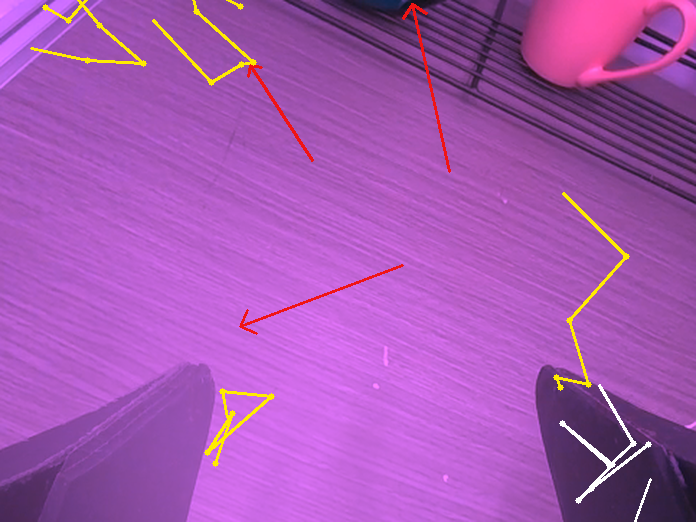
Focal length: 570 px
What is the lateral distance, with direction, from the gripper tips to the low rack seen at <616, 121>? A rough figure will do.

18 centimeters to the right

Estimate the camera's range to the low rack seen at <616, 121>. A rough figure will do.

approx. 43 centimeters

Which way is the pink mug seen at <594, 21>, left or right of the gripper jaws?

right

